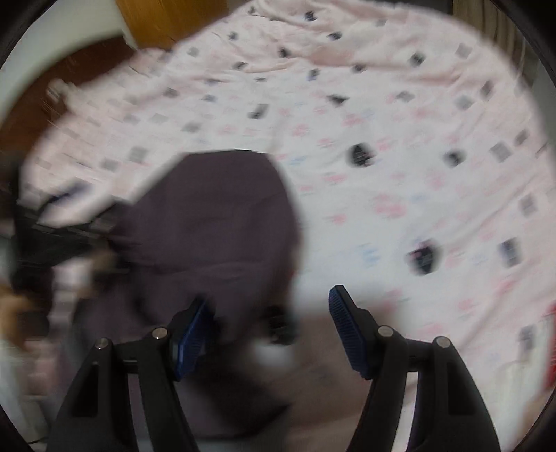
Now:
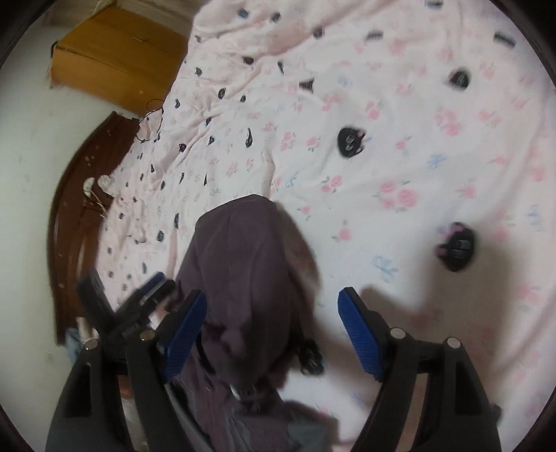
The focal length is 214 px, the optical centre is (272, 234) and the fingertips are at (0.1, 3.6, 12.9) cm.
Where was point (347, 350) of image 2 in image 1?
[322, 320]
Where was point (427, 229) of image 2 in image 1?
[403, 239]
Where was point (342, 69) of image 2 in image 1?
[371, 105]
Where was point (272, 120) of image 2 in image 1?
[288, 108]
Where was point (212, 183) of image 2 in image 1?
[200, 134]
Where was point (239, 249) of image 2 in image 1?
[231, 194]
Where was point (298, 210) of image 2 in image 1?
[296, 186]
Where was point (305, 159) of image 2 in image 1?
[313, 151]
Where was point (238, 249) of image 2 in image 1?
[229, 194]
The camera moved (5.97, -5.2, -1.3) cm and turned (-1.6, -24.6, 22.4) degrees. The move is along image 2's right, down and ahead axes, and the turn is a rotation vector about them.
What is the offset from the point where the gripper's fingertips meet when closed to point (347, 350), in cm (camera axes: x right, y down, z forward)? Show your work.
Same point in image 1: (322, 320)
Lens distortion: significant, but it mostly cancels in the depth
Without the rotation = (322, 320) rotated by (1.6, 24.6, -22.4) degrees = (474, 282)
Parallax in x = 474 - 347 = 127 px
Pixels from centre = 474 - 272 = 202 px
Depth = (focal length * move right - pixels from centre * move ahead) / parallax = (214 * 5.97 - 202 * (-1.3)) / 127 = (1277.58 - (-262.6)) / 127 = 1540.18 / 127 = 12.1 cm
Right of the camera ~ 5.0 cm
Down from the camera ~ 7.7 cm
From the fingertips = (right, down, depth) - fingertips = (5.0, 7.7, 12.1) - (0.1, 3.6, 12.9) = (4.9, 4.1, -0.8) cm
Between the fingers? no
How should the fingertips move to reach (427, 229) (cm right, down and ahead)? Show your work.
Same point in image 1: (403, 239)
Lens distortion: significant, but it mostly cancels in the depth
Without the rotation = (403, 239) rotated by (1.6, 24.6, -22.4) degrees = (572, 133)
Parallax in x = 572 - 427 = 145 px
Pixels from centre = 572 - 272 = 300 px
Depth = (focal length * move right - pixels from centre * move ahead) / parallax = (214 * 5.97 - 300 * (-1.3)) / 145 = (1277.58 - (-390)) / 145 = 1667.58 / 145 = 11.5 cm
Right of the camera ~ 10.4 cm
Down from the camera ~ -0.3 cm
From the fingertips = (right, down, depth) - fingertips = (10.4, -0.3, 11.5) - (0.1, 3.6, 12.9) = (10.3, -3.9, -1.4) cm
Between the fingers? no
